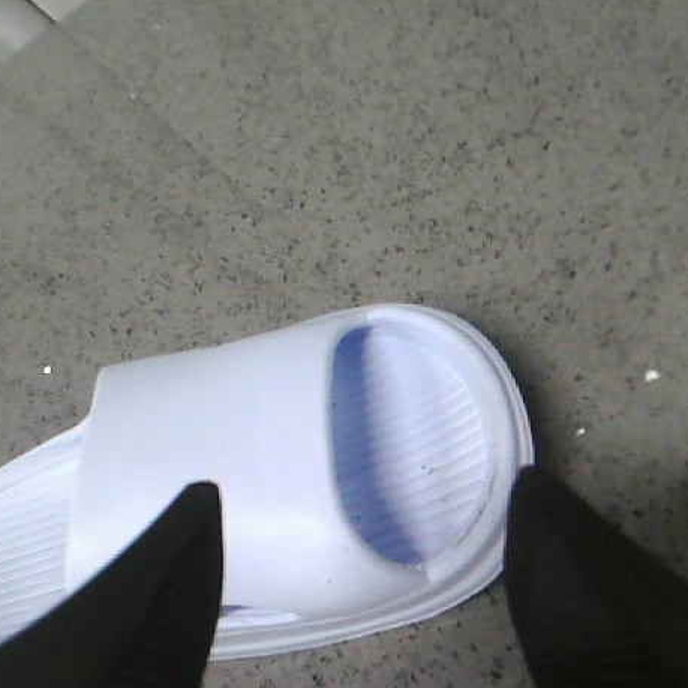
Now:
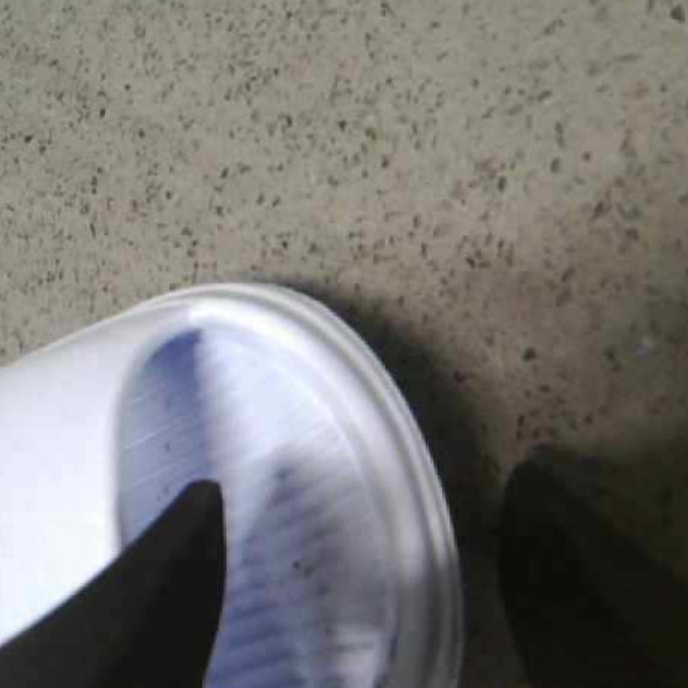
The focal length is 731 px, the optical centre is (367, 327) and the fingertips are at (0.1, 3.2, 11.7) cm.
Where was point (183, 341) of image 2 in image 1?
[359, 333]
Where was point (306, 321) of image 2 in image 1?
[447, 321]
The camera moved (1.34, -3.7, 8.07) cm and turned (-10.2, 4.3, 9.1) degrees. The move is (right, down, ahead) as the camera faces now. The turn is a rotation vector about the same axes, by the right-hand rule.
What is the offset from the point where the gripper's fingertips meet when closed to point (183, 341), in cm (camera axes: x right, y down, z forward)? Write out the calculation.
Match in image 1: (359, 333)
Lens distortion: small
Without the rotation = (359, 333) rotated by (10.2, -4.3, -9.1) degrees = (294, 208)
Shift in y = 208 − 341 = -133 px
Pixels from centre = 208 − 327 = -119 px
Depth = (focal length × move down − pixels from centre × move ahead) / shift = (731 × (-3.7) − (-119) × 8.07) / (-133) = (-2704.7 − (-960.33)) / (-133) = -1744.37 / (-133) = 13.1 cm
Right of the camera = (x − centre x) × depth / focal length = (183 − 367) × 13.1 / 731 = -3.3 cm
Down from the camera = (y − centre y) × depth / focal length = (341 − 327) × 13.1 / 731 = 0.3 cm
Offset = (right, down, depth) − fingertips = (-3.3, 0.3, 13.1) − (0.1, 3.2, 11.7) = (-3.4, -2.9, 1.4) cm
Between the fingers? no
